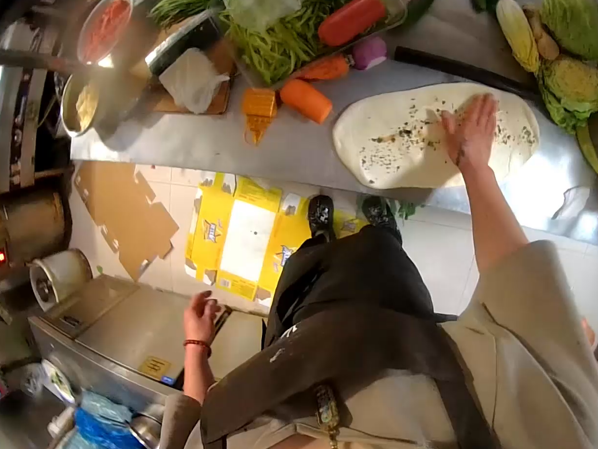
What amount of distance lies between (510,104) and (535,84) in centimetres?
9.2

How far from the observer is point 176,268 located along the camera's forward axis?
1.758 metres

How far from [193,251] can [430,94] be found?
1.523 m

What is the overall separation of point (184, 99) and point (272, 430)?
0.548 meters

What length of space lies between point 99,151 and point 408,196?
777 millimetres

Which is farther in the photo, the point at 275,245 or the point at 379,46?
the point at 275,245

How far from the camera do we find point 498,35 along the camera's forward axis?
0.433 meters

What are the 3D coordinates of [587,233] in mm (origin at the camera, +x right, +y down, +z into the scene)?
(710, 13, 491)

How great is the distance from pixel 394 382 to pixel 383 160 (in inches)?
16.74

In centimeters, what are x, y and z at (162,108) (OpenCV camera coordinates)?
(-30.8, -24.7, 57.2)

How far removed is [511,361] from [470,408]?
0.051 metres

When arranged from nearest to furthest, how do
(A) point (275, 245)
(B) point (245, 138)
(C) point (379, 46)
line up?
(C) point (379, 46) → (B) point (245, 138) → (A) point (275, 245)

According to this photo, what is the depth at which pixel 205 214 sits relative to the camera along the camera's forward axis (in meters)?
1.592

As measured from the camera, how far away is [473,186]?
0.418 meters

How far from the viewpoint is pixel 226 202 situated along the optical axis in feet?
5.050

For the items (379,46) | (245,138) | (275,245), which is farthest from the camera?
(275,245)

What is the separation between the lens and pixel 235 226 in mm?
1559

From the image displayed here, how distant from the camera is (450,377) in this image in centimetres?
17.6

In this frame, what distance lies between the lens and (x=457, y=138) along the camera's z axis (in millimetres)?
449

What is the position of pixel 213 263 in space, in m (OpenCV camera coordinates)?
(-0.495, 0.215, 1.664)

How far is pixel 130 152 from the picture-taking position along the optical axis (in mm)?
641

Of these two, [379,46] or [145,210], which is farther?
[145,210]
